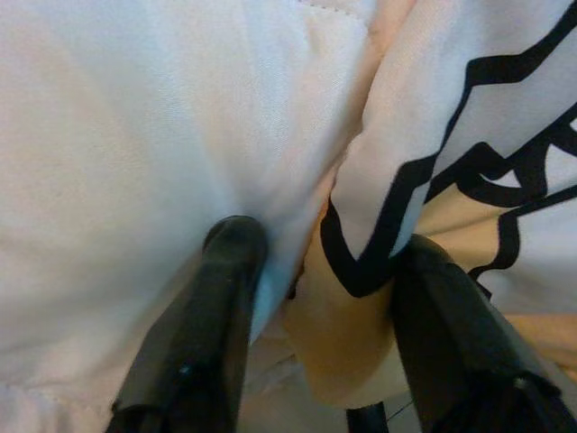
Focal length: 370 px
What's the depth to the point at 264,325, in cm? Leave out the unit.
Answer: 10.6
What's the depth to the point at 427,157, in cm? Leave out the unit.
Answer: 6.9
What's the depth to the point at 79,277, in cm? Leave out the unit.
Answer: 9.2
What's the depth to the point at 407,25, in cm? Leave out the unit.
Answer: 7.1
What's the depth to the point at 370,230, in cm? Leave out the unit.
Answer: 7.4
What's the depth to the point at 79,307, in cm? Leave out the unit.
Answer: 9.7
